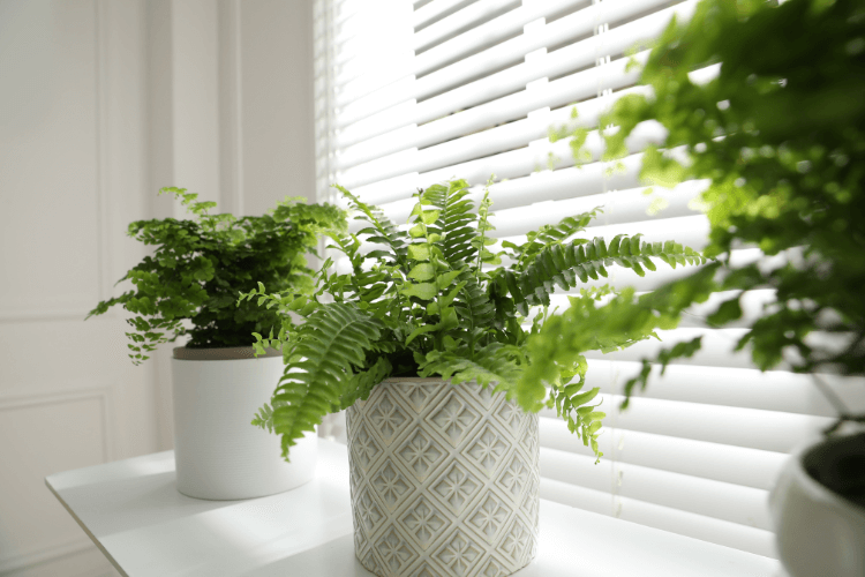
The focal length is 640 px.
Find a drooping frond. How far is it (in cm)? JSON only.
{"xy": [587, 264], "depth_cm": 45.2}
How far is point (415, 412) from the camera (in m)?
0.45
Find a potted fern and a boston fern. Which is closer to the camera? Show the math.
Potted fern: pixel (222, 336), depth ≈ 68.6 cm
Boston fern: pixel (446, 312), depth ≈ 44.6 cm
Depths: 44.6 < 68.6
Closer: boston fern
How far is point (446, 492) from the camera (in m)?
0.44
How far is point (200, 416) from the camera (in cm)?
64.5
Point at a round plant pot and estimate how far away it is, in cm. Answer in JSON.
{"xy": [230, 427], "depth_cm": 64.0}
